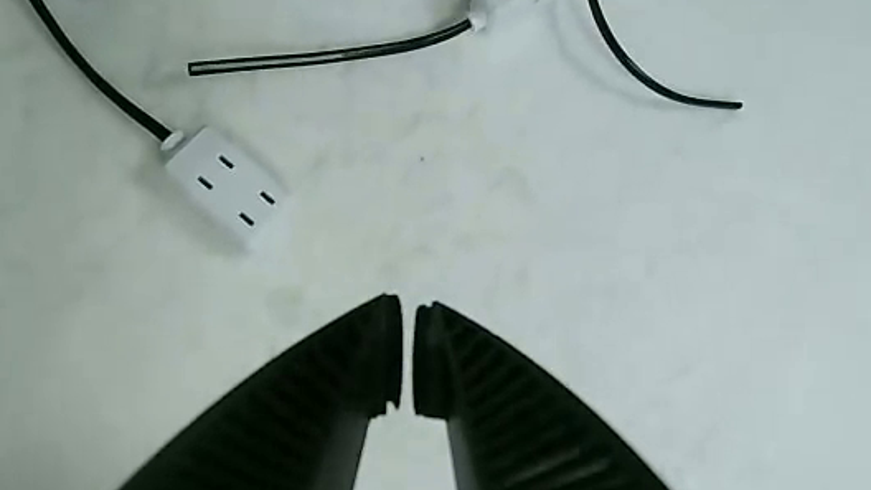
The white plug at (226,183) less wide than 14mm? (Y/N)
N
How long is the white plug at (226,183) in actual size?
Roughly 46mm at its longest.
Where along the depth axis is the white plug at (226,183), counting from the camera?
298mm or so.
